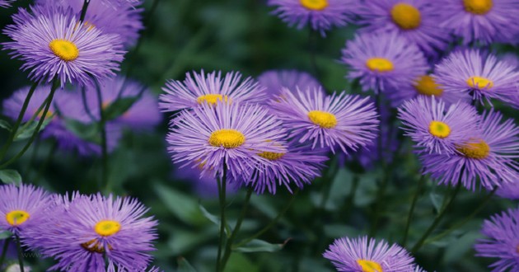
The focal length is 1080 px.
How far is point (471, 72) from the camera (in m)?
0.49
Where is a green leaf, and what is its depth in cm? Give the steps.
Pixel: (260, 246)
Endpoints: (235, 249), (284, 246)
Apparent size = sqrt((284 - 235)^2 + (249 - 246)^2) = 49 px
Actual size: about 2.2 cm
Distance = focal length * actual size / apparent size = 1080 * 2.2 / 49 = 48.5 cm
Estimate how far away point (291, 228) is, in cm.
57.7
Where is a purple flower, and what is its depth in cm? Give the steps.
Pixel: (224, 138)
Endpoints: (167, 141), (284, 133)
Apparent size = sqrt((284 - 167)^2 + (141 - 133)^2) = 117 px
Actual size: about 4.7 cm
Distance = focal length * actual size / apparent size = 1080 * 4.7 / 117 = 43.4 cm
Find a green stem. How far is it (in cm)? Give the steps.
Pixel: (413, 208)
Endpoints: (402, 245), (423, 175)
Apparent size = sqrt((423 - 402)^2 + (245 - 175)^2) = 73 px
Actual size: about 3.2 cm
Distance = focal length * actual size / apparent size = 1080 * 3.2 / 73 = 47.3 cm
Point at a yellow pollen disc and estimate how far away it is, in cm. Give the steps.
Pixel: (226, 138)
Endpoints: (209, 138), (245, 138)
Apparent size = 245 - 209 = 36 px
Actual size: about 1.4 cm
Distance = focal length * actual size / apparent size = 1080 * 1.4 / 36 = 42.0 cm
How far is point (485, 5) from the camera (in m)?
0.55
